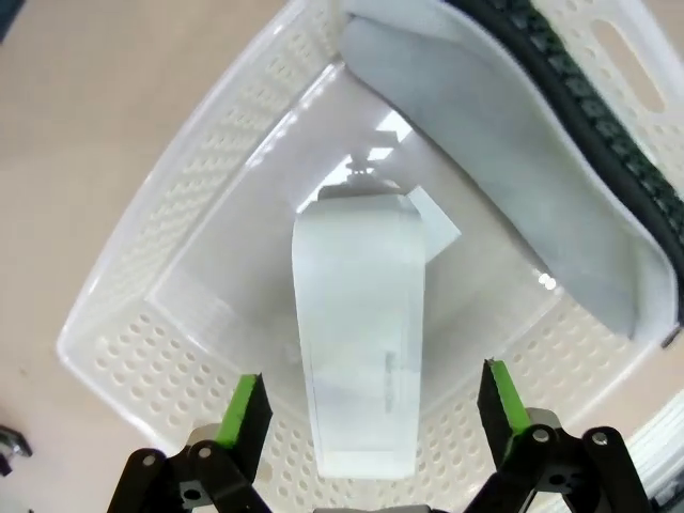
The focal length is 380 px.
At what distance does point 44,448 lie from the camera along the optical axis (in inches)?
10.81

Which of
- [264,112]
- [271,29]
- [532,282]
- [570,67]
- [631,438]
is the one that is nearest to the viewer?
[570,67]

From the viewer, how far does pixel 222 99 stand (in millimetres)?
120

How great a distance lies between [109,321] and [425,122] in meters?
0.191

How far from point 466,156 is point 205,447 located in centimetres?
15.2

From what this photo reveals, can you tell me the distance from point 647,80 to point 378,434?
26.6cm

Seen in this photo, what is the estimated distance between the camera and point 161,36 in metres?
0.168

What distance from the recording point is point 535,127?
4.25 inches

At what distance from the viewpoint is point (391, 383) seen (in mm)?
156

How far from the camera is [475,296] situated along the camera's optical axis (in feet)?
0.711

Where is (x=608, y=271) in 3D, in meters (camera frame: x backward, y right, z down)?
(-0.137, 0.108, -0.002)

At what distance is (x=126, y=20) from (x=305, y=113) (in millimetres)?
128

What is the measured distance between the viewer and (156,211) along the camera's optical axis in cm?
14.6

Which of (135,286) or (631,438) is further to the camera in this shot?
(631,438)

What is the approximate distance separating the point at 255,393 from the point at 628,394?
296mm

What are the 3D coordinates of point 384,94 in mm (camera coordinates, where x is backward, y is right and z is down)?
(-166, 16, -85)

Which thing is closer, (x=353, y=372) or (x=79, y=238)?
(x=353, y=372)

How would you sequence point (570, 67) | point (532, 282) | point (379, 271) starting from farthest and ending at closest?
point (532, 282)
point (379, 271)
point (570, 67)

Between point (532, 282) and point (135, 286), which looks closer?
point (135, 286)

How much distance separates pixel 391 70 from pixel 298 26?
4.2 centimetres

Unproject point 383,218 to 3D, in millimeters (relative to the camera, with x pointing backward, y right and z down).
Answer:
(-137, 12, -21)

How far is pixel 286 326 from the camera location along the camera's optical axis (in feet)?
0.732

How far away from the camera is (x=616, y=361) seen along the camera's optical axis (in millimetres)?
152
